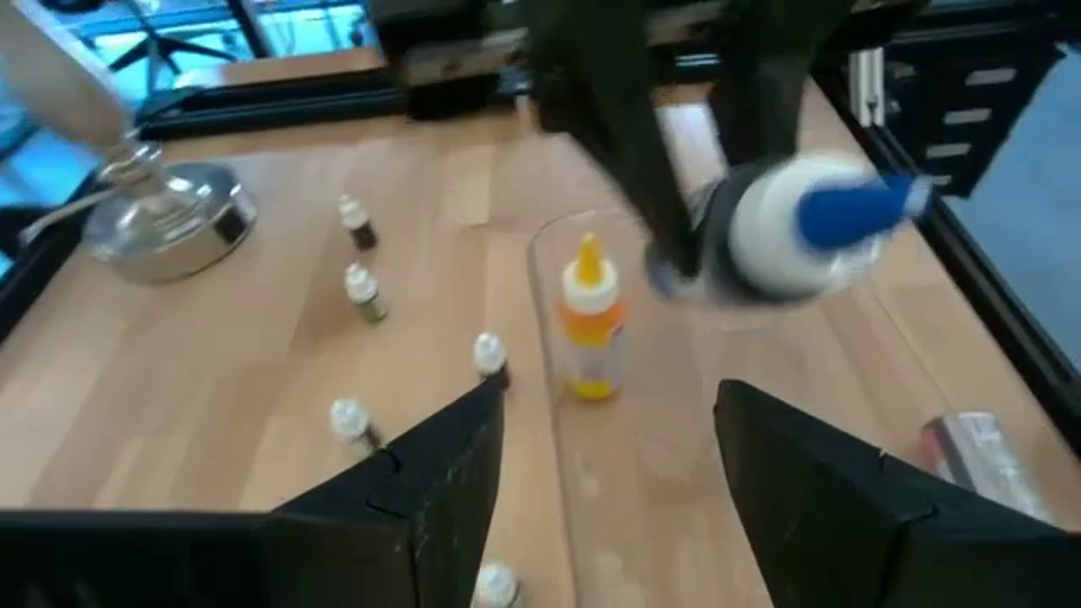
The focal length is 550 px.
A box must be placed so both the orange-tipped bottle at x=592, y=306 and the tiny white-capped bottle at x=362, y=284 are to its right in the image. Which one should it sit just beside, the tiny white-capped bottle at x=362, y=284 or the orange-tipped bottle at x=592, y=306?
the tiny white-capped bottle

A pointer held at the tiny white-capped bottle at x=362, y=284 should indicate the orange-tipped bottle at x=592, y=306. Which way in the image does it aim horizontally, left or right?
right

